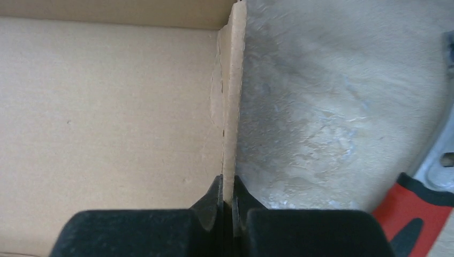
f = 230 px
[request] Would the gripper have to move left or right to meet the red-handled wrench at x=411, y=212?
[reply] Right
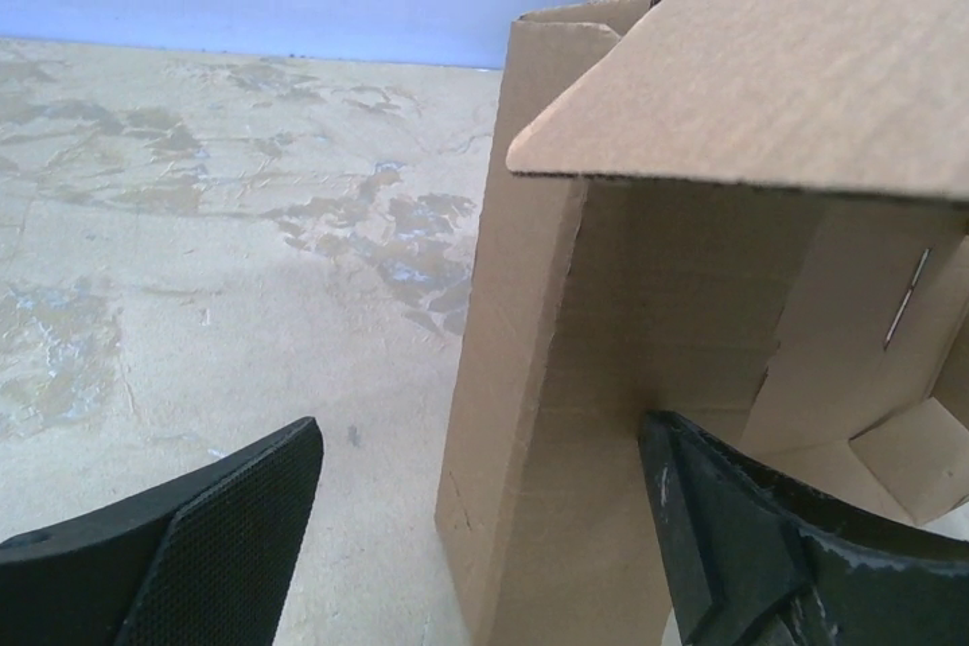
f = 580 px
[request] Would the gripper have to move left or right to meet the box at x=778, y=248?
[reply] Right
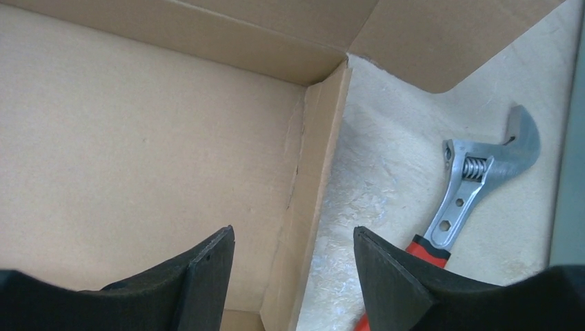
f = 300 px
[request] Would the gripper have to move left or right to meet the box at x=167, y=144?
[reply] Left
